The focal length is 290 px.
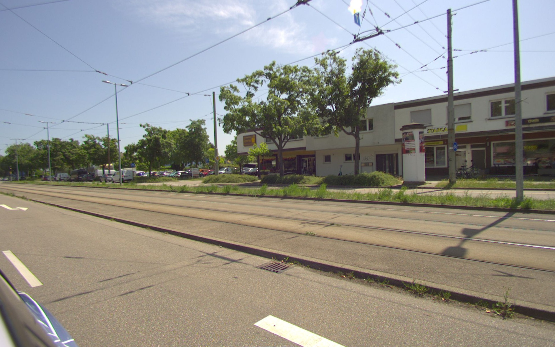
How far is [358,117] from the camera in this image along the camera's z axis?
21709mm

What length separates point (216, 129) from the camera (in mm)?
34282

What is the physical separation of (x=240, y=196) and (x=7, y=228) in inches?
367

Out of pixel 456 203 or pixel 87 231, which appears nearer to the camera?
pixel 87 231

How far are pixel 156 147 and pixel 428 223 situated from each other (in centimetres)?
4329

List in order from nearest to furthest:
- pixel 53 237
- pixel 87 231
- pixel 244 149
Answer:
pixel 53 237 → pixel 87 231 → pixel 244 149

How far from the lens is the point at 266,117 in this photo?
27.1 metres

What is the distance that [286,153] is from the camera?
125 ft

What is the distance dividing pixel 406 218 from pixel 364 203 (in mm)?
3078

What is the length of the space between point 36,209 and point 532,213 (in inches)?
767

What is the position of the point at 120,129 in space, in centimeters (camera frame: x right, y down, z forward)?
(-1648, -446, 3109)

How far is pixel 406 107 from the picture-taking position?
26.3m

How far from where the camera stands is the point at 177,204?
44.5 feet

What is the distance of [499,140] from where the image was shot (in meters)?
23.6

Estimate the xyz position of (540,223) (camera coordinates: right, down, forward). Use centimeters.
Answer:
(625, 115, 673)

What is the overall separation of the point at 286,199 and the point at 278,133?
14.5 m

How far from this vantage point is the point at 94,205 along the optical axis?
14.1m

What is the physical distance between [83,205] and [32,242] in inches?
341

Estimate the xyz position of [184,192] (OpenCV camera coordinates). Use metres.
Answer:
(-5.84, 1.26, 19.08)

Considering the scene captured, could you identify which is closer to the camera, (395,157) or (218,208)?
(218,208)

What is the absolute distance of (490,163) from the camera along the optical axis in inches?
946

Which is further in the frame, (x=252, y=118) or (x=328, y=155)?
(x=328, y=155)

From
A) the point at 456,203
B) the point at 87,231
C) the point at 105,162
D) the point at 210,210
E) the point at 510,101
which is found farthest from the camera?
the point at 105,162
